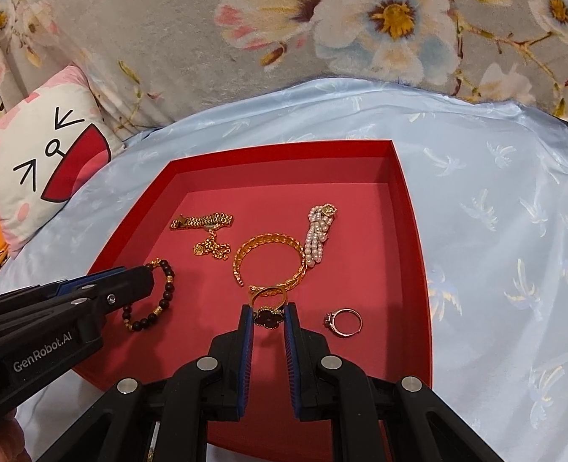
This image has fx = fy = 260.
- How far is the spot at pixel <232, 112> to the spot at pixel <296, 97>, in cm? Reply in plain English.
- Straight-line distance, the spot at pixel <232, 112> to the spot at pixel <296, 97>: 11.6 centimeters.
- Tell which is farther away: the spot at pixel <296, 97> or the spot at pixel <335, 31>. Answer in a sentence.
- Comparing the spot at pixel <296, 97> with the spot at pixel <335, 31>, the object at greater depth is the spot at pixel <296, 97>.
- Please compute the straight-line distance between the spot at pixel <412, 338> and the spot at pixel <187, 43>. In cm, please. Answer in a sentence.
- A straight line from the spot at pixel <412, 338> to the spot at pixel <187, 43> would be 49.8 centimeters long.
- Which object lies further away from the lens, the spot at pixel <349, 226> or the spot at pixel <187, 43>? Answer in a sentence.
- Comparing the spot at pixel <187, 43> and the spot at pixel <349, 226>, the more distant object is the spot at pixel <187, 43>.
- What is the Euclidean distance between the spot at pixel <277, 186> and the spot at pixel <335, 31>, in cm? Answer in a sentence.
- A string stretched from the spot at pixel <277, 186> to the spot at pixel <335, 31> would measure 26.5 centimeters.
- Depth to the spot at pixel <232, 112>, please. In cm, please. Answer in a sentence.
- The spot at pixel <232, 112> is at a depth of 41.7 centimeters.
- What's the depth of the spot at pixel <412, 338> in this frame, in cm? Answer in a sentence.
- Seen from the camera, the spot at pixel <412, 338> lies at a depth of 12.5 centimeters.
